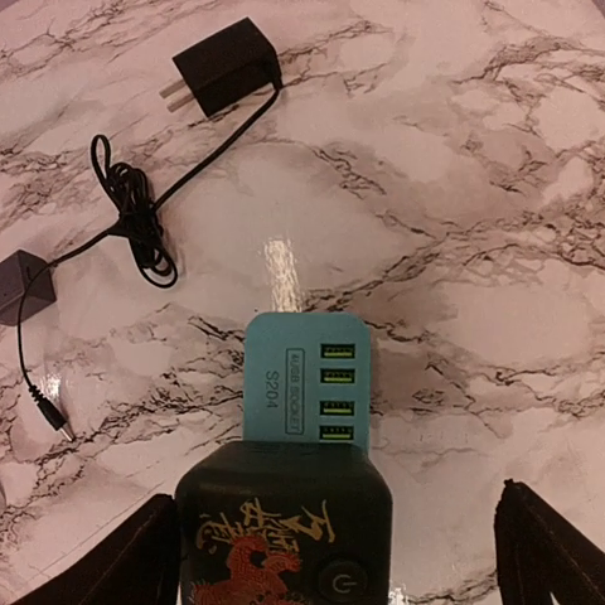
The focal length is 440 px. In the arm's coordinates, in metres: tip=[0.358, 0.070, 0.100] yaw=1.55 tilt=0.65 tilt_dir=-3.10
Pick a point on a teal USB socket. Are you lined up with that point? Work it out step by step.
Teal USB socket: at (308, 359)
Spot straight below the gripper: (335, 514)
Gap right in the picture ≈ -0.012 m
Gap up in the picture ≈ 0.043 m
Picture right, in the arm's axes = (cos(yaw), sin(yaw)) = (cos(1.55), sin(1.55)) = (0.021, 1.000)
Picture up, in the arm's axes = (-sin(yaw), cos(yaw)) = (-1.000, 0.021)
Move = gap right · picture right + gap up · picture up = -0.012 · (0.021, 1.000) + 0.043 · (-1.000, 0.021) = (-0.043, -0.011) m
New position = tip + move = (0.358, 0.070) + (-0.043, -0.011) = (0.315, 0.059) m
Length of the move = √((-0.043)² + (-0.011)²) = 0.044 m
Lined up (within 0.02 m)? 0.044 ≥ 0.02, so no
